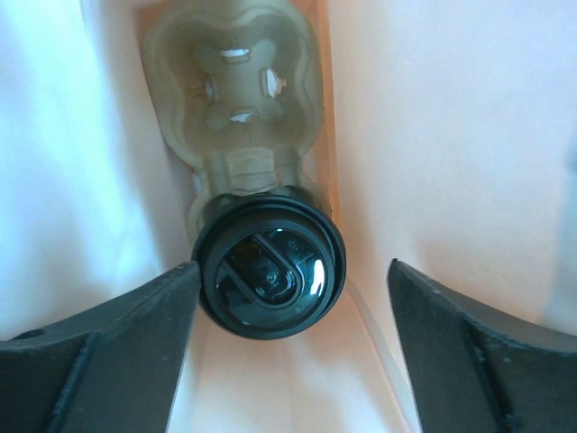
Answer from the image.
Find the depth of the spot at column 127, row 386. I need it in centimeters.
It's roughly 8.7 centimeters from the lens.
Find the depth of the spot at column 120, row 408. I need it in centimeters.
It's roughly 8.3 centimeters from the lens.
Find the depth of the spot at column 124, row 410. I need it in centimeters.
It's roughly 8.6 centimeters from the lens.
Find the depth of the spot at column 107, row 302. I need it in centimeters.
It's roughly 9.3 centimeters from the lens.
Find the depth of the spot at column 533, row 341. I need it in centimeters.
It's roughly 6.7 centimeters from the lens.
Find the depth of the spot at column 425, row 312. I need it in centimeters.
It's roughly 10.8 centimeters from the lens.
